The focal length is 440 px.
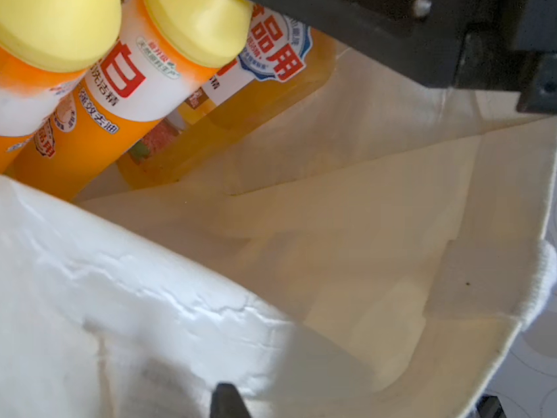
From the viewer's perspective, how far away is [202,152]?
346 millimetres

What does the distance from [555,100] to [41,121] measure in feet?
0.549

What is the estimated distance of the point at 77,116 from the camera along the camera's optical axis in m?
0.187

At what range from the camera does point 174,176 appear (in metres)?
0.368

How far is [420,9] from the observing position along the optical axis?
0.491 feet

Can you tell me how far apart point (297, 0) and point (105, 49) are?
0.071 metres

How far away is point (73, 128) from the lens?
19.2 centimetres

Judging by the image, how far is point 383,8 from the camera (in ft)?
0.585

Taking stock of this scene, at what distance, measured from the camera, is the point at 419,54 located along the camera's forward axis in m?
0.157

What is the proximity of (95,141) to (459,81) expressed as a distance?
0.490ft

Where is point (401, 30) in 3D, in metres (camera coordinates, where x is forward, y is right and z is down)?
(0.158, 0.038, -0.056)

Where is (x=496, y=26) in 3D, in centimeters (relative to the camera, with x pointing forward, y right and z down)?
(14.8, 6.1, -5.1)

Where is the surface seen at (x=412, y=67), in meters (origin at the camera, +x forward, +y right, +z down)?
(0.160, 0.042, -0.045)

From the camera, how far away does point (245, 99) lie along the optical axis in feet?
0.936

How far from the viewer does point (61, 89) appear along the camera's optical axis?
0.460ft
